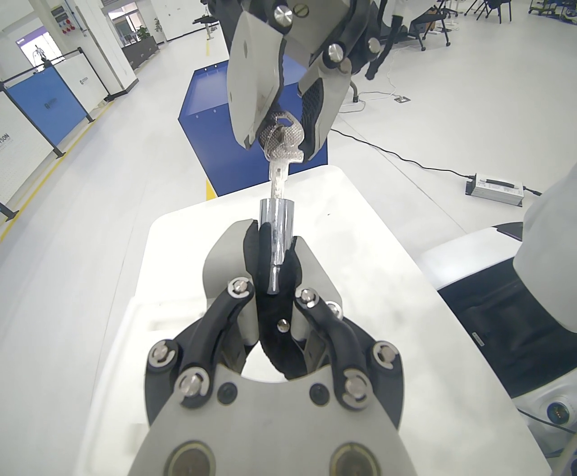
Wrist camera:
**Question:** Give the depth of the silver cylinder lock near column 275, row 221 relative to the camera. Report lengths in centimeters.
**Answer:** 11.2 centimeters or so.

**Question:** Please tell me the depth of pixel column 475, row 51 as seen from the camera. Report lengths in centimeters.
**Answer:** The depth is 260.1 centimeters.

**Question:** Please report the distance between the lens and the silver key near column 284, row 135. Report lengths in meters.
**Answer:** About 0.113 meters from the camera.

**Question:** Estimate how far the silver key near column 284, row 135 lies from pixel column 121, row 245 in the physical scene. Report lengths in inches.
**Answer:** Around 72.5 inches.

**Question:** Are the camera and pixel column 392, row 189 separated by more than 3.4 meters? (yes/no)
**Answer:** no

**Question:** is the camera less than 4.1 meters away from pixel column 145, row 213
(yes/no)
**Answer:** yes

